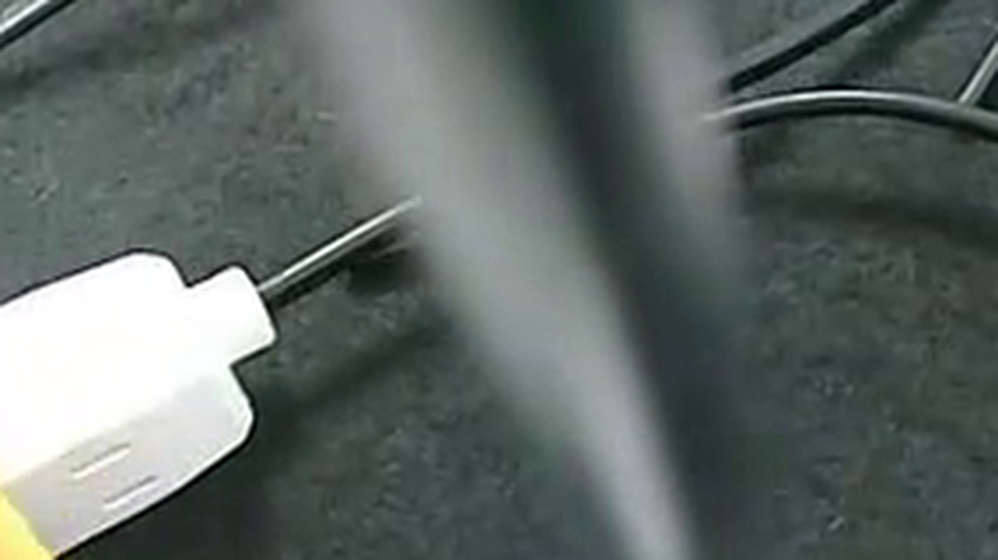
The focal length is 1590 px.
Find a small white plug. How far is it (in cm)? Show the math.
Position in the image: (103, 397)
Edges: (67, 277), (173, 490)
Apparent span = √((173 - 67)² + (490 - 277)²) = 238 px
True span ≈ 2.8 cm
Depth = focal length · true span / apparent span = 1590 · 2.8 / 238 = 18.7 cm
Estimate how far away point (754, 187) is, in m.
0.216
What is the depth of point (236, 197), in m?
0.219
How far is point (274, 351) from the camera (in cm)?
20.9
